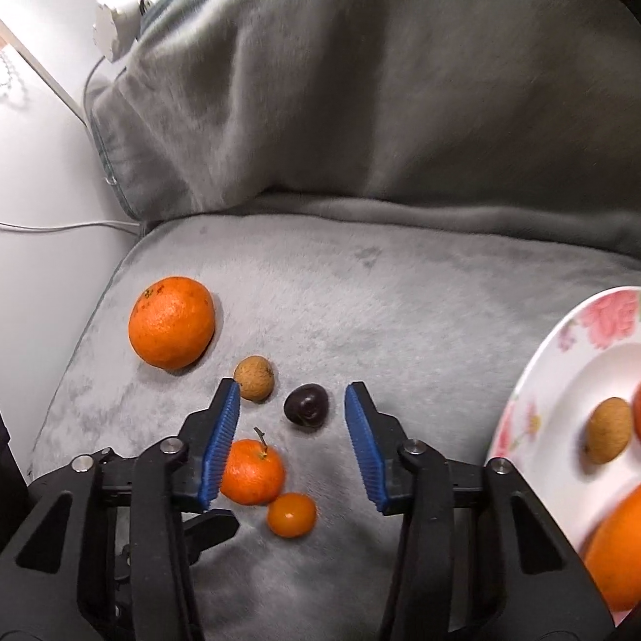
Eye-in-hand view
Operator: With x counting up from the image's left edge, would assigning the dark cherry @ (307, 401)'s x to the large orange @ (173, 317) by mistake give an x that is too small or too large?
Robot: too large
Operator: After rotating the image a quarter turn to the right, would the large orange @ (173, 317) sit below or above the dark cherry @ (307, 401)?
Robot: above
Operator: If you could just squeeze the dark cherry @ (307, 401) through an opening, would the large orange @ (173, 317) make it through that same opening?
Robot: no
